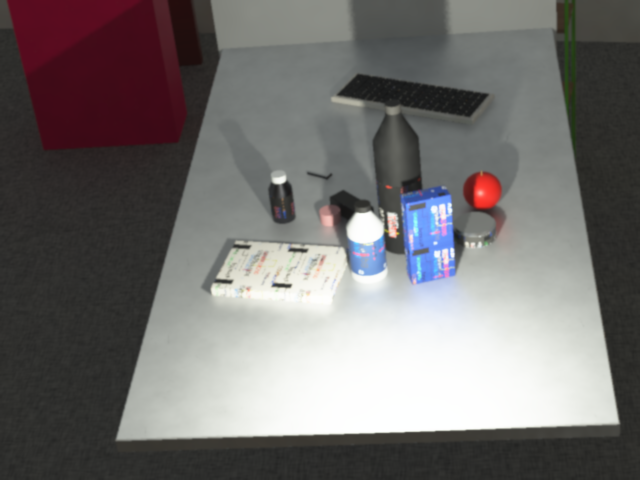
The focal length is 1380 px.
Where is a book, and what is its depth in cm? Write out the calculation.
Location: (281, 272)
Endpoints: (221, 268), (341, 275)
Size in pixels = sqrt((341 - 221)^2 + (275 - 268)^2) = 120 px
Actual size ≈ 24.0 cm
Depth = focal length * actual size / size in pixels = 1380 * 24.0 / 120 = 276.0 cm
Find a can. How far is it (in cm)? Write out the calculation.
Location: (474, 230)
Endpoints: (453, 230), (495, 230)
Size in pixels = 495 - 453 = 42 px
Actual size ≈ 8.1 cm
Depth = focal length * actual size / size in pixels = 1380 * 8.1 / 42 = 266.1 cm
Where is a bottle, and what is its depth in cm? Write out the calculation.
Location: (366, 244)
Endpoints: (348, 243), (384, 239)
Size in pixels = sqrt((384 - 348)^2 + (243 - 239)^2) = 36 px
Actual size ≈ 7.0 cm
Depth = focal length * actual size / size in pixels = 1380 * 7.0 / 36 = 268.3 cm
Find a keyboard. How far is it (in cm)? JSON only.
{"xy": [415, 98], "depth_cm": 319.0}
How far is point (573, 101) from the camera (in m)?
4.242
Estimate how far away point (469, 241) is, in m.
2.682
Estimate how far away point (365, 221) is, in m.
2.575
